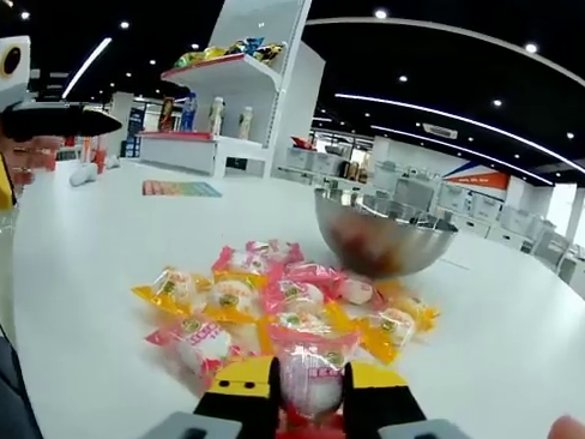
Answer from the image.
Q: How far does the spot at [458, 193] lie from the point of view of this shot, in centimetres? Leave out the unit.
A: 194.4
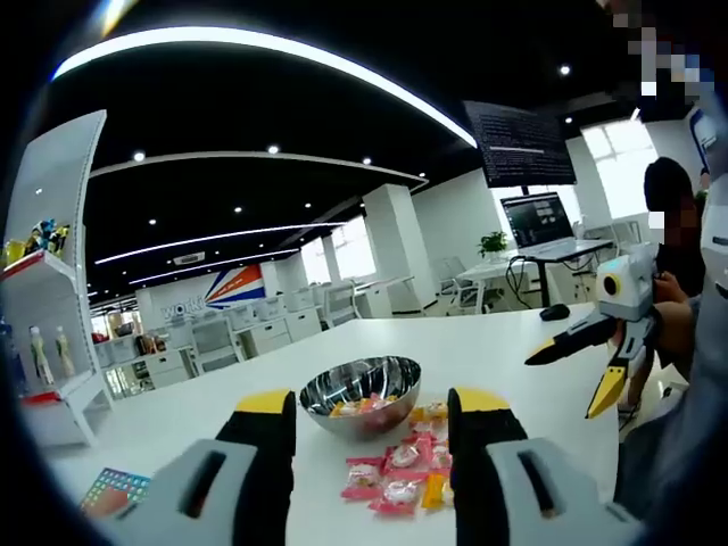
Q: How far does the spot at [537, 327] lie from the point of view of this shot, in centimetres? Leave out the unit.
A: 53.9
